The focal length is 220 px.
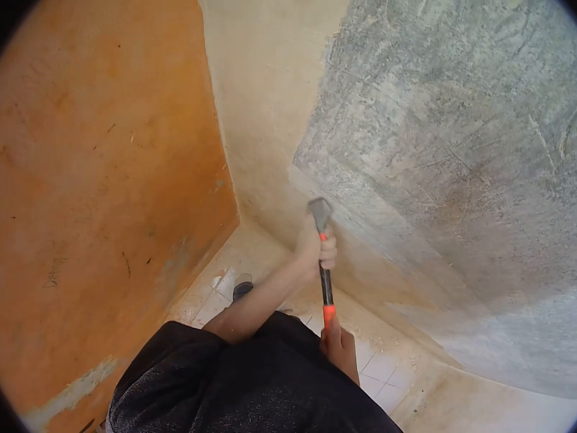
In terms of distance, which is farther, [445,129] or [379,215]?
[379,215]

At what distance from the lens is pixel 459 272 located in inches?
10.89

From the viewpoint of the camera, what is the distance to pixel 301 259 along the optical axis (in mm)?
379

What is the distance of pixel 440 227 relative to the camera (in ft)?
0.779

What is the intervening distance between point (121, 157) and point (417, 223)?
42.6 cm

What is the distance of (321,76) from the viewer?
7.21 inches

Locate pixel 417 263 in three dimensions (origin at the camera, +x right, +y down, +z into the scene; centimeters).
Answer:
(24.4, 8.9, 36.4)

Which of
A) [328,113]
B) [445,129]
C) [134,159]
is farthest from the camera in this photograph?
[134,159]

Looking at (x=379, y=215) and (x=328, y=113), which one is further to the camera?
(x=379, y=215)

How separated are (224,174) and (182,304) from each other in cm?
99.3

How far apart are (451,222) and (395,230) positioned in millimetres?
119

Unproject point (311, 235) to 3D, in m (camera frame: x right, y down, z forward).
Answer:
(0.042, 0.033, 0.394)

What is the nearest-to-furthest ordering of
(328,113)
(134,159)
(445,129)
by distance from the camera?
(445,129)
(328,113)
(134,159)

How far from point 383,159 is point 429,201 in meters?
0.074

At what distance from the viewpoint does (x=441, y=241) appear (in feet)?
0.847

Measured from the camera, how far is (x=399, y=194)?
0.252 meters

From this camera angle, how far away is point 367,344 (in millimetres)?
1388

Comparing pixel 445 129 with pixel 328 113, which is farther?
pixel 328 113

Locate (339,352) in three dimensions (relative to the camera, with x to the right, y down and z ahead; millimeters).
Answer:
(92, 248, 344)

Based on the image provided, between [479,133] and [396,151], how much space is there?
0.309 feet

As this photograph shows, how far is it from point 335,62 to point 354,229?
1.089 feet

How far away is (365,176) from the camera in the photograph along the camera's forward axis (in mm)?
274

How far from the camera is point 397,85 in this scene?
0.458ft
